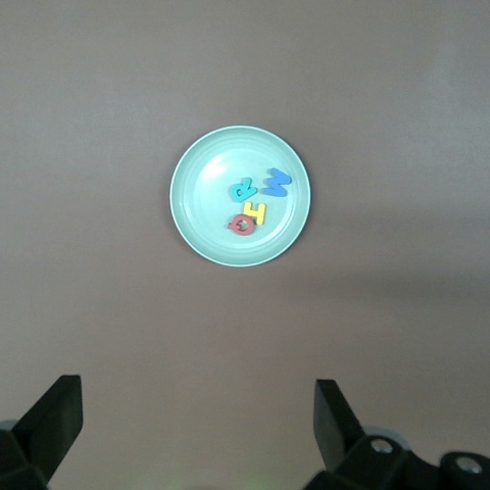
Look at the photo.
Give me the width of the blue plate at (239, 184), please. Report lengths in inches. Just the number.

7.8

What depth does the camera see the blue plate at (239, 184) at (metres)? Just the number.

0.574

